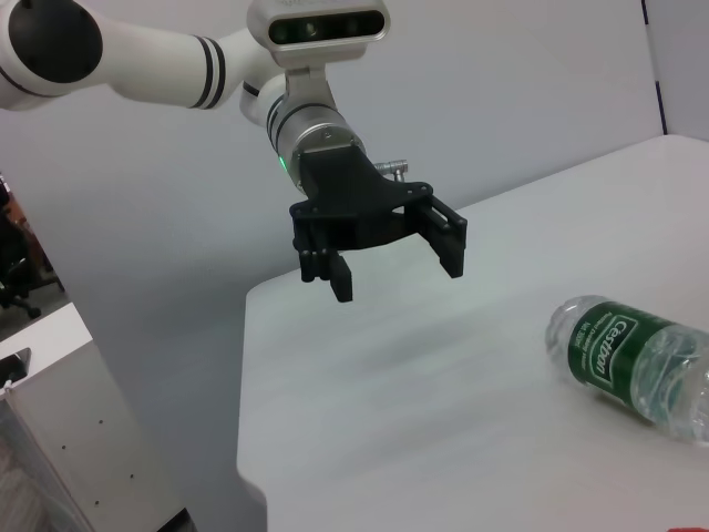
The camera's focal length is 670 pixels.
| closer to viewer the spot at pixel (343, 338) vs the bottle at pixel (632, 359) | The bottle at pixel (632, 359) |
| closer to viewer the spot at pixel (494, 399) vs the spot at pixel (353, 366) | The spot at pixel (494, 399) |
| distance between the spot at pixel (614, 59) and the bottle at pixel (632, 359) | 59.9 cm |
